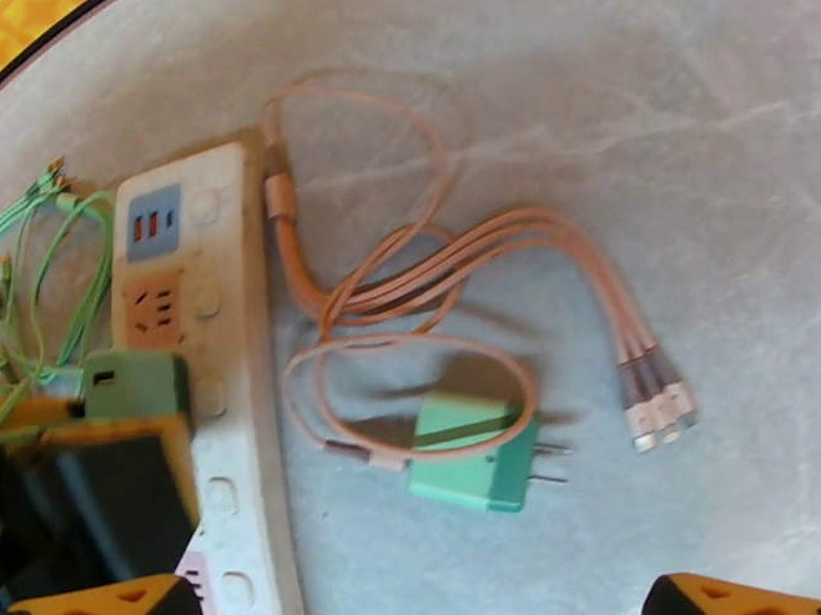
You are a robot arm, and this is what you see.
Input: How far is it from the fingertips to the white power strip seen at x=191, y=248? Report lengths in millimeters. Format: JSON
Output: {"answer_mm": 185}
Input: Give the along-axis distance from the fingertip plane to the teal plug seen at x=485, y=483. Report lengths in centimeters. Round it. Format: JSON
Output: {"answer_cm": 8}
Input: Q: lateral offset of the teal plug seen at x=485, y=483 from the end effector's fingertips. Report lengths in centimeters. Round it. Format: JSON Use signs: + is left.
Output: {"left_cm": -2}
